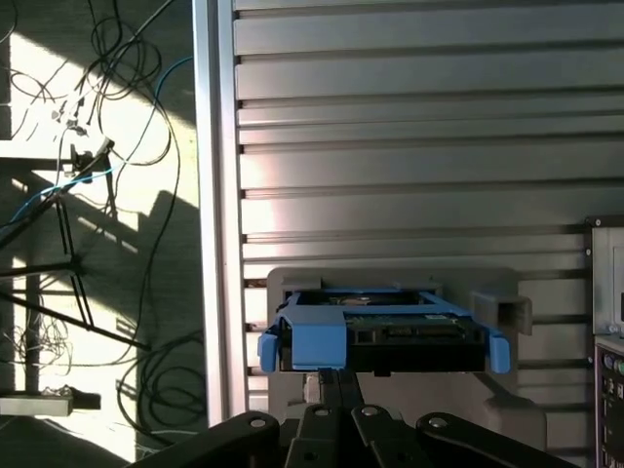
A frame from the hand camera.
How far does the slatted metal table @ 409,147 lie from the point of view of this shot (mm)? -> Close to 339 millimetres.
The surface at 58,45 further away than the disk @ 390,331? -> yes
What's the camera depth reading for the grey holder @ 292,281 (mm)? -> The depth is 325 millimetres.
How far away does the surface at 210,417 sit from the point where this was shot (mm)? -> 346 millimetres.
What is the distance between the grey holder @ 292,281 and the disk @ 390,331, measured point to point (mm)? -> 147 millimetres or so.
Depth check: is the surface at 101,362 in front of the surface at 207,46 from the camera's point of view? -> no
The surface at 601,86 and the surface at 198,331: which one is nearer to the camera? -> The surface at 601,86 is in front.
